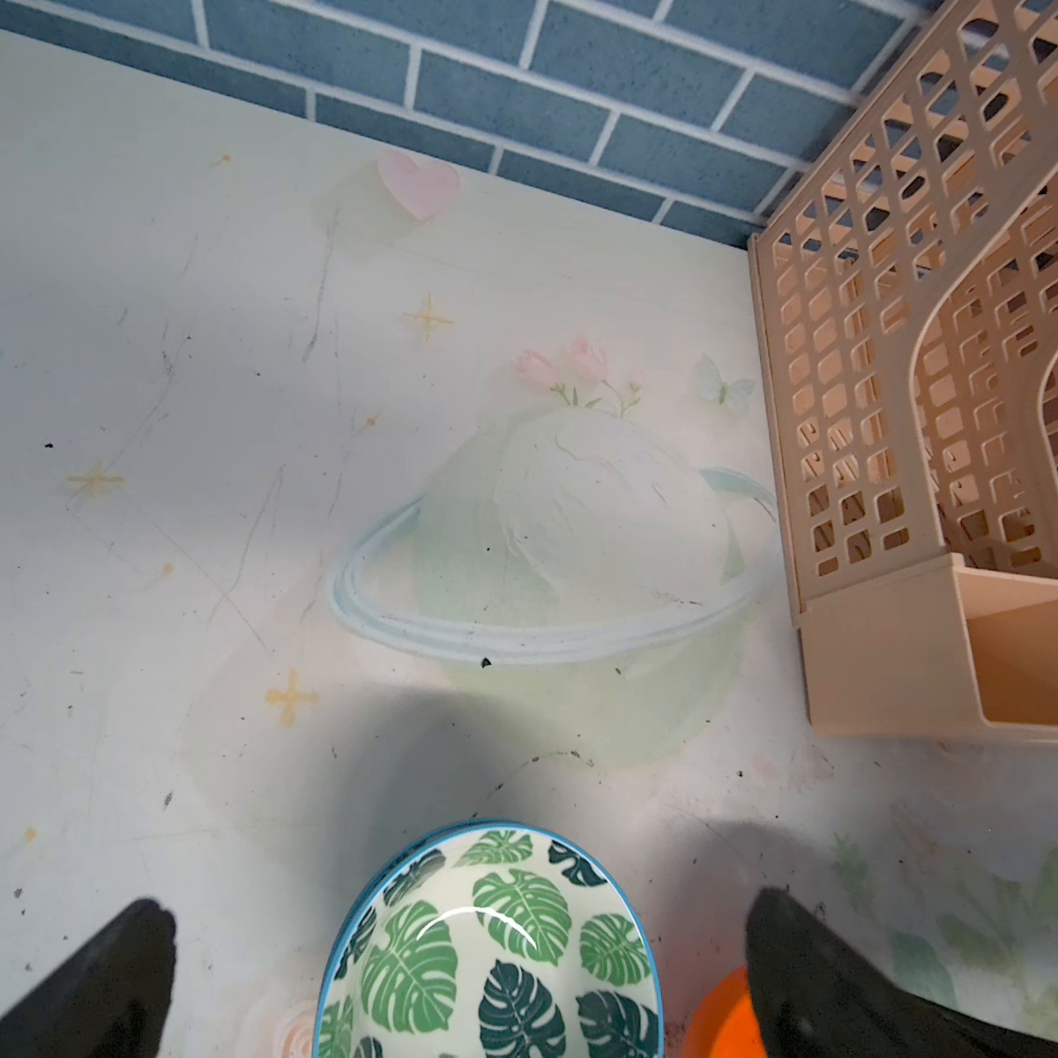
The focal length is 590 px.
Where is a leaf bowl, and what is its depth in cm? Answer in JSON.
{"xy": [489, 957], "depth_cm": 24.4}
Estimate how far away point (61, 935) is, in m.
0.233
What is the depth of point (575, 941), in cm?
23.8
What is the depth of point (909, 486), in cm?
28.1
